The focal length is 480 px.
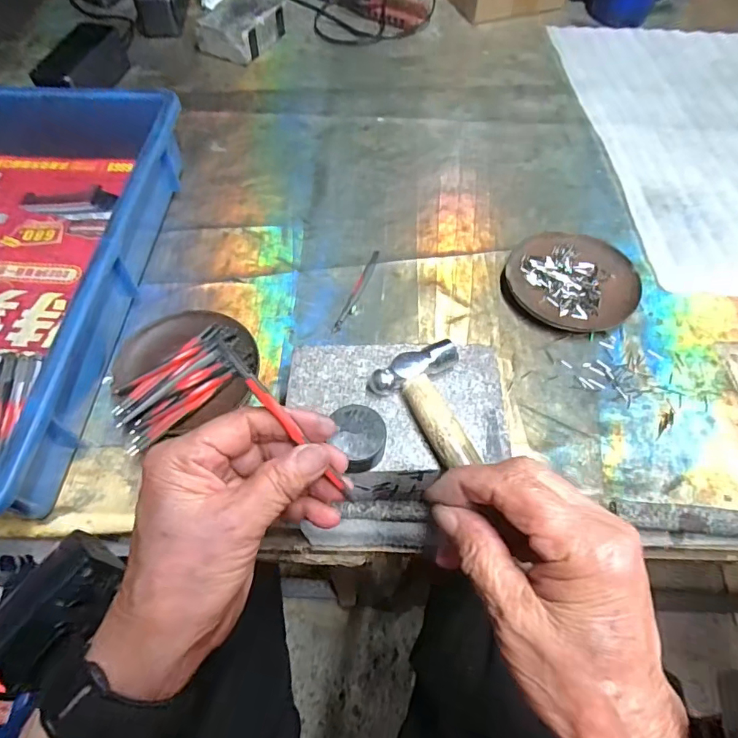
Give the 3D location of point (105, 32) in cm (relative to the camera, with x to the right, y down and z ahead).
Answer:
(-32.0, -40.9, 58.3)

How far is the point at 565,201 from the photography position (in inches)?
20.80

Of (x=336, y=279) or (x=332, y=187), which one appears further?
(x=332, y=187)

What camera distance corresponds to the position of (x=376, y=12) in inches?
27.88

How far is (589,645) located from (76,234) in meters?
0.535

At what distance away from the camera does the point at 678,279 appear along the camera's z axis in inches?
18.43

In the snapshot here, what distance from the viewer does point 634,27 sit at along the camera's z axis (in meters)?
0.703

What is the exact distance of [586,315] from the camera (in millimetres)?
433

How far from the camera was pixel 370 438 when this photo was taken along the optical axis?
0.948ft

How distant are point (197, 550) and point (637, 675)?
16.6 centimetres

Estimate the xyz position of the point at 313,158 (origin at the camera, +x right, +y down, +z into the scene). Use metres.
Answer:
(-0.064, -0.241, 0.556)

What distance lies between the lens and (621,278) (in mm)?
448

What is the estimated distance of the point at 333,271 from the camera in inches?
18.40

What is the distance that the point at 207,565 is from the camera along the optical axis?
192 millimetres

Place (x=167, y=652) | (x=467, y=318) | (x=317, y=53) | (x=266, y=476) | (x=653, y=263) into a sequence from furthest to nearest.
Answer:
(x=317, y=53)
(x=653, y=263)
(x=467, y=318)
(x=266, y=476)
(x=167, y=652)

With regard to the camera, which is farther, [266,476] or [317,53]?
[317,53]

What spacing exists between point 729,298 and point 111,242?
54.0 cm

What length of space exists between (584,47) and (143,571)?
0.817 metres

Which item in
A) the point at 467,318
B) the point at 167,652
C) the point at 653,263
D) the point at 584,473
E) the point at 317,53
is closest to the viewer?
the point at 167,652

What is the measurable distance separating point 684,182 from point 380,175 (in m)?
0.327

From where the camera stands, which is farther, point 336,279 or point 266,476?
point 336,279

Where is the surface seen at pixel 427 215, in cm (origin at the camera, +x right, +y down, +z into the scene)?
(6.0, -15.9, 50.4)

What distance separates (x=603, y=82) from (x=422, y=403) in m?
0.572
